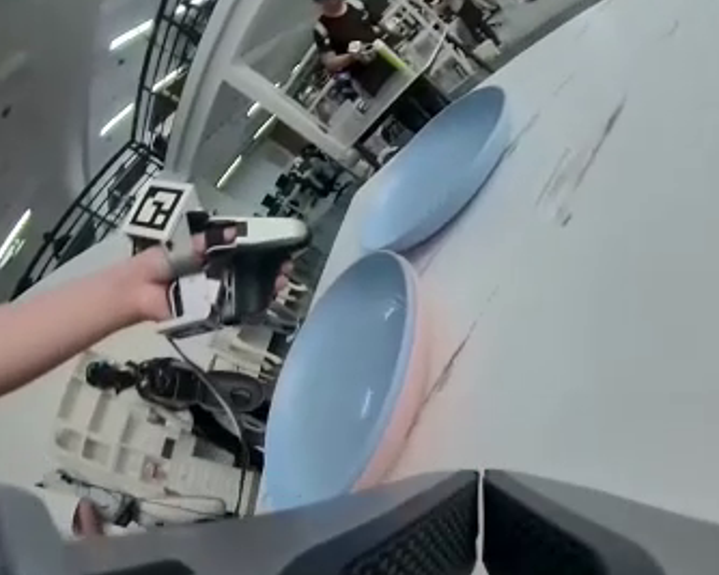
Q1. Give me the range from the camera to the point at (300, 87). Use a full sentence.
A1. The estimated depth of the point at (300, 87) from the camera is 171 inches.

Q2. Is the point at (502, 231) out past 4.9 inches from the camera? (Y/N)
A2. Y.

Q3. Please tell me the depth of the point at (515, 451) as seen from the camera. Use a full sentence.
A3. The point at (515, 451) sits 6 inches from the camera.

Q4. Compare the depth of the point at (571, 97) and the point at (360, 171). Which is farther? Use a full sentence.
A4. Measured from the camera, the farther of the point at (571, 97) and the point at (360, 171) is the point at (360, 171).

